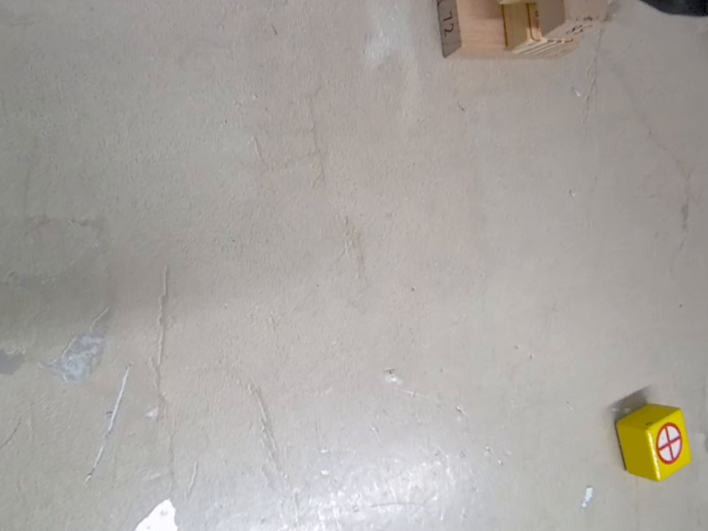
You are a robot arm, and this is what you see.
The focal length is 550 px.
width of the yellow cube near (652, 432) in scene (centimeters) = 3
